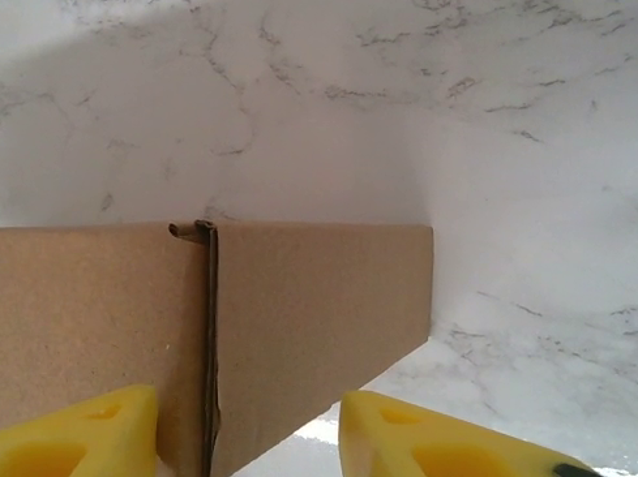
What's the distance between the gripper's fingertips and the box at (x=28, y=303) (millimeters)? Leave out the unit.

62

